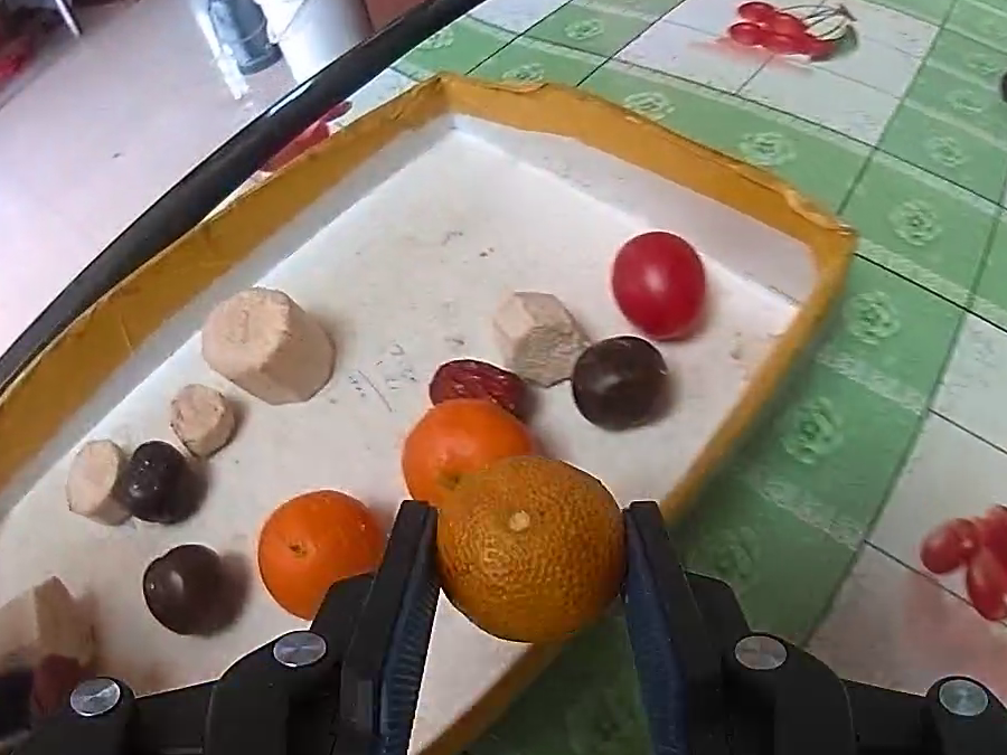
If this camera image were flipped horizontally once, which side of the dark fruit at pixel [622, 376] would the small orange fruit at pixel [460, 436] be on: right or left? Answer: right
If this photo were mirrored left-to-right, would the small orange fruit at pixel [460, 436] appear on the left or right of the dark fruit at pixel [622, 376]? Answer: right
